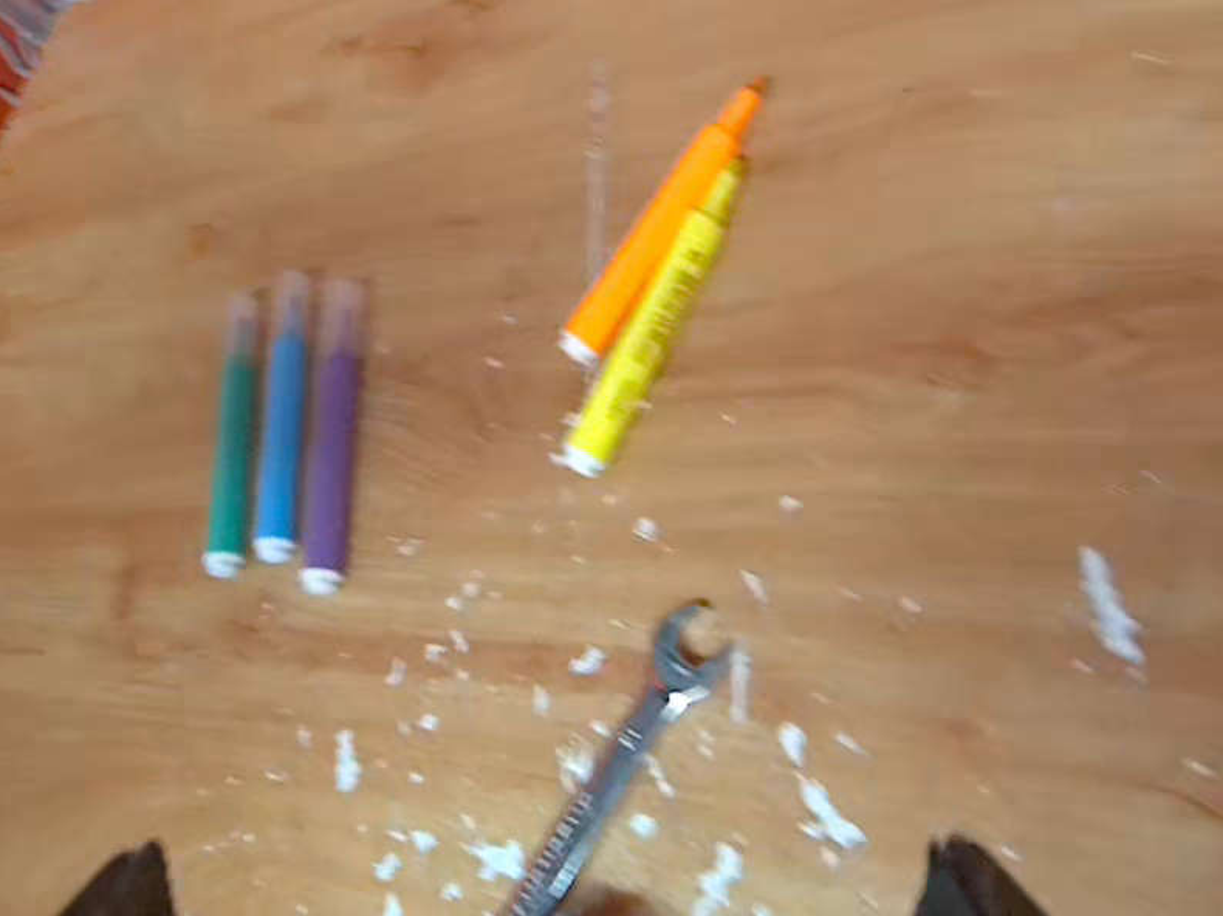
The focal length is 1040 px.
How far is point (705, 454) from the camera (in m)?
0.352
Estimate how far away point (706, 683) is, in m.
0.314
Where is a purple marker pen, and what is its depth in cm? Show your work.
Location: (338, 395)
Edges: (321, 595), (343, 280)
Size in pixels = sqrt((343 - 321)^2 + (595 - 280)^2) = 316 px
Physical size ≈ 13.8 cm
Distance = focal length * physical size / size in pixels = 1040 * 13.8 / 316 = 45.4 cm
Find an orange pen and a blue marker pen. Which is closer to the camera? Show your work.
Orange pen: at (585, 338), depth ≈ 38.7 cm
Blue marker pen: at (276, 523), depth ≈ 43.2 cm
Comparison: 38.7 < 43.2
Answer: orange pen
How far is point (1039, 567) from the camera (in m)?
0.281
